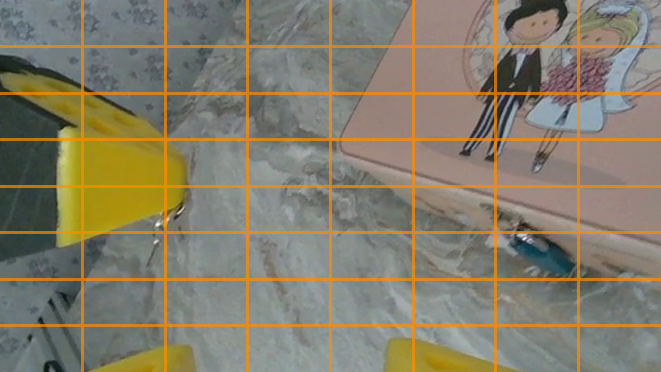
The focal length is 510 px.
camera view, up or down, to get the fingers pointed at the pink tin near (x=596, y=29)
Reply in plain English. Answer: Up, in its own frame.
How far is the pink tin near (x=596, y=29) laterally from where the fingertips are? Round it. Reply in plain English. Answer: Roughly 15 cm right.
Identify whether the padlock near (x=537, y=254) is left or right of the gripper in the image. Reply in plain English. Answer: Right.
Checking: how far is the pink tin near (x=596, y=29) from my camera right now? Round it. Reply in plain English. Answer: The pink tin near (x=596, y=29) sits about 24 cm away.
